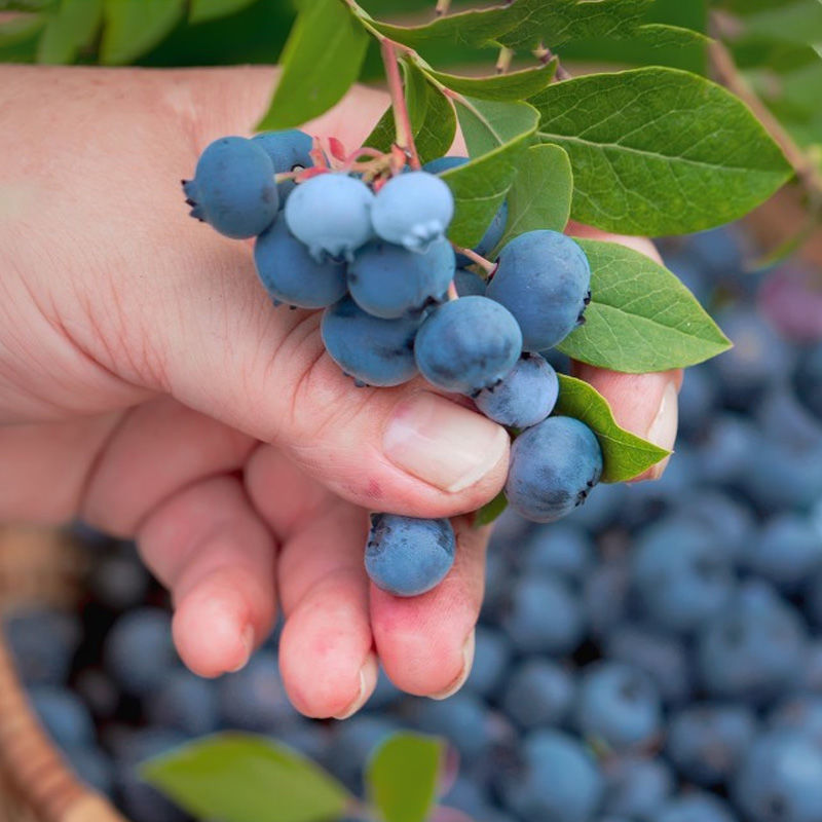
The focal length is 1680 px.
Operator: Set the gripper width for the ripe blue blueberry at (543, 286): how wide is it, in cm?
Robot: 1.8 centimeters
Operator: narrower than 1 centimeter, the green leaf at (660, 150)? Write 1 for yes and 0 for no.
Robot: 0
Operator: Work out how long the green leaf at (660, 150) is. Use cm.
Robot: 4.1 centimeters
